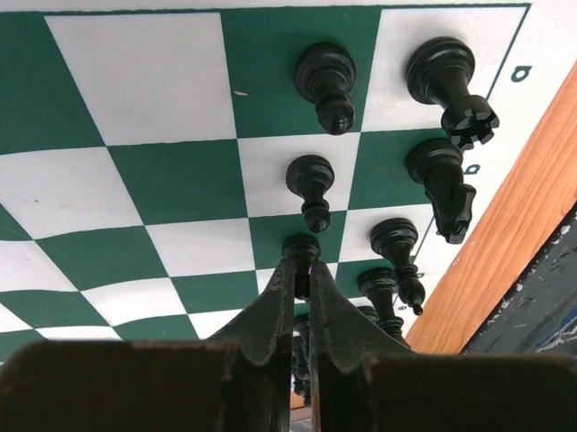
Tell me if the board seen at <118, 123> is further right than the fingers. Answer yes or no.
No.
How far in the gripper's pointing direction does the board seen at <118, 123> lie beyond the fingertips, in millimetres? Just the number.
5
